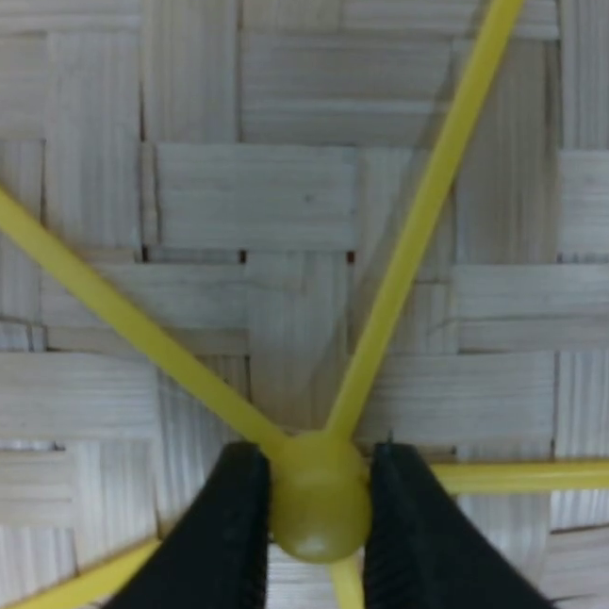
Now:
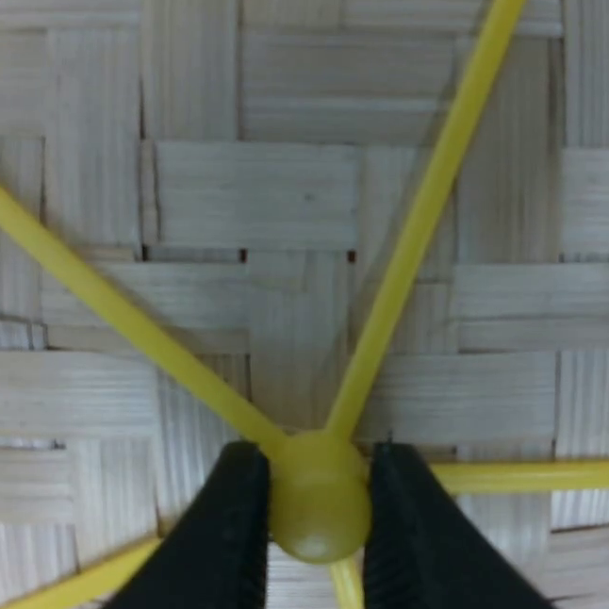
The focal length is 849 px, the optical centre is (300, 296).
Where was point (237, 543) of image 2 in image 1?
on the gripper
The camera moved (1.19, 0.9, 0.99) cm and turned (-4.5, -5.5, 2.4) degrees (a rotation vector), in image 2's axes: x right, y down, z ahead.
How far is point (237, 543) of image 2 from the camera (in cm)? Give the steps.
Match in image 1: it moves with the camera, so can't triangulate
Depth by eye: about 8.8 cm
